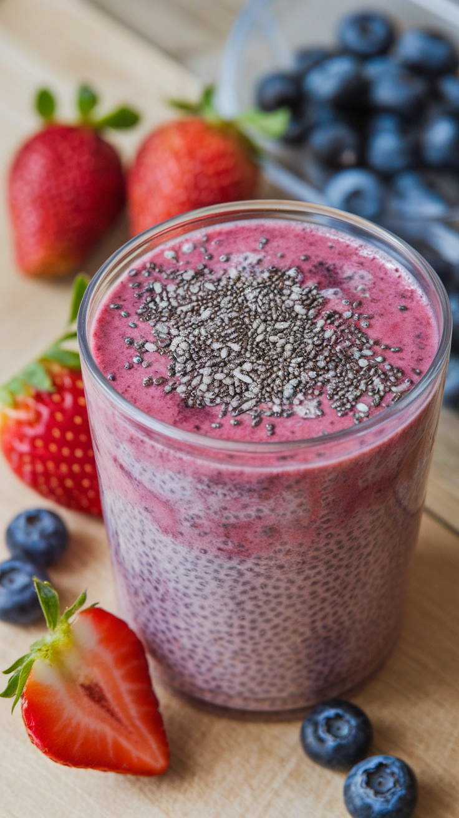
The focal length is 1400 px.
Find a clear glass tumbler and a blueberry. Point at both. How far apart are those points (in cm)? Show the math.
Clear glass tumbler: at (262, 515), depth ≈ 25.7 cm
Blueberry: at (336, 734), depth ≈ 29.4 cm
Difference across the image ≈ 5.2 cm
Depth difference = 29.4 - 25.7 = 3.7 cm
Total distance = √(difference across the image² + depth difference²) = √(5.2² + 3.7²) = 6.4 cm
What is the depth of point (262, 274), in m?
0.287
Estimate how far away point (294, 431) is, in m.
0.256
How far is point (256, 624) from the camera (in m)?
0.283
